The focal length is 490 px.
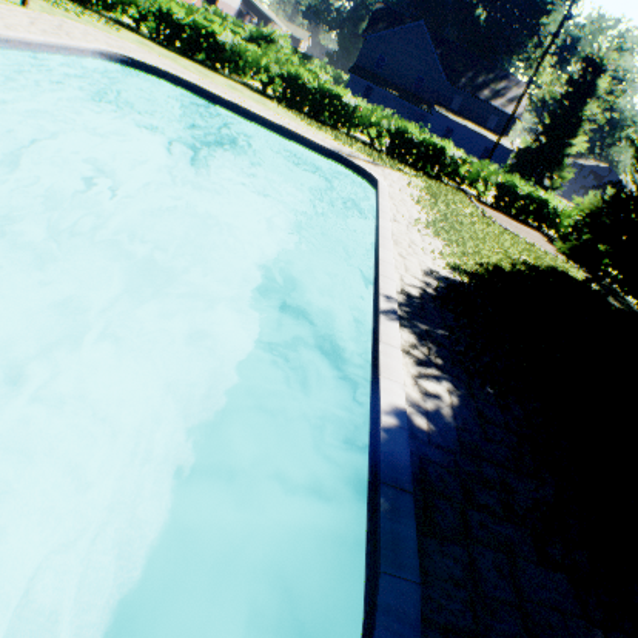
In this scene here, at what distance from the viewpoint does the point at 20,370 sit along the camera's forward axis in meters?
6.93

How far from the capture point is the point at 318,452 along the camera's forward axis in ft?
25.1

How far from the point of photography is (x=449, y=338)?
7.36 meters

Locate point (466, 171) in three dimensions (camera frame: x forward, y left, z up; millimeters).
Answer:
(25739, -8034, 8004)

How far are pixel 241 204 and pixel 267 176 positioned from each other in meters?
1.89

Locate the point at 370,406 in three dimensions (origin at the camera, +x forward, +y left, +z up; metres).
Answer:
(5.68, -0.62, -1.00)

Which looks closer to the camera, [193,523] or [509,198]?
[193,523]

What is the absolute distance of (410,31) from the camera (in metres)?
54.2

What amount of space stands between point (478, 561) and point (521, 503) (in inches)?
43.1

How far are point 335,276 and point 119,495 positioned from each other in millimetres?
10640

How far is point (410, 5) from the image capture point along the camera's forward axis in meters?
65.5

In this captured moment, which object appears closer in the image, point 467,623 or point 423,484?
point 467,623

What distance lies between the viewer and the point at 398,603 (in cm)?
318

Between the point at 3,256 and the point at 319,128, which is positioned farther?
the point at 319,128

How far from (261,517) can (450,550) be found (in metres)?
3.01

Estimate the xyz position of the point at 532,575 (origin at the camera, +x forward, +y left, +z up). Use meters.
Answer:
(3.85, -1.74, -2.08)

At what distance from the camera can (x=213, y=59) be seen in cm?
2490

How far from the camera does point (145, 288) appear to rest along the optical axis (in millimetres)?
10108

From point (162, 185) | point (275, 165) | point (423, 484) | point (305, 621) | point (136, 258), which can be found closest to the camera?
point (423, 484)

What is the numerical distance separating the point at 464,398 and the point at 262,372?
4.16 meters

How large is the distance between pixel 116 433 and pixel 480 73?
63922 mm

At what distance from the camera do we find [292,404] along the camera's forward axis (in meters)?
8.51

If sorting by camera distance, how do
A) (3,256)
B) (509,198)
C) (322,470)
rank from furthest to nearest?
(509,198) → (3,256) → (322,470)
